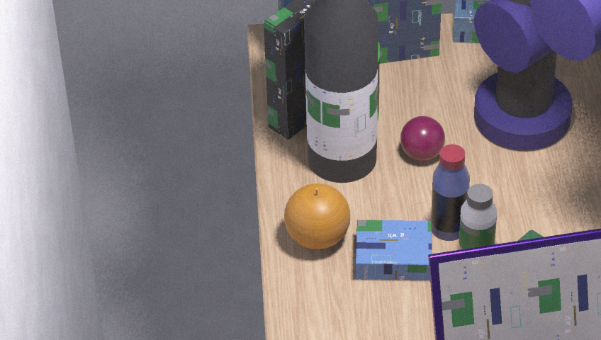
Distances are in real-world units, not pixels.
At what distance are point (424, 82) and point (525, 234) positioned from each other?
12.53 inches

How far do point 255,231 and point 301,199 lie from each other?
3.372 ft

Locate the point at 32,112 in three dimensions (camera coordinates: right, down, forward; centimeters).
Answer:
(-31.9, -6.9, 221.3)

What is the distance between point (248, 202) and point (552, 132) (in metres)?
1.028

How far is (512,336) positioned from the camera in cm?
203.4

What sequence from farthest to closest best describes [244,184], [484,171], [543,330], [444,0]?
[444,0] > [244,184] > [484,171] > [543,330]

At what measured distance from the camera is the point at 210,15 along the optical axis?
3.647 m

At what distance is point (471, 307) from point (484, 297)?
18mm

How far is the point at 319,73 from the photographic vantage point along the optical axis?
2.211 m

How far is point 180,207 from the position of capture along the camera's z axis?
10.772ft

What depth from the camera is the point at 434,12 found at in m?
2.439

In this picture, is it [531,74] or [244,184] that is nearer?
[531,74]

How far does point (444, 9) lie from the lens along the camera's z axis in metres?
3.644

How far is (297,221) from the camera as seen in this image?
2212 mm

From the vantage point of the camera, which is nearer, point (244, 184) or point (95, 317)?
point (95, 317)

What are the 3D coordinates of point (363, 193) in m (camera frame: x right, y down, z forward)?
(0.079, 0.030, 2.319)

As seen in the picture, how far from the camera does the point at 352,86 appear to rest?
7.276 feet

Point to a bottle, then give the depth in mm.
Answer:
(448, 193), 2200 mm
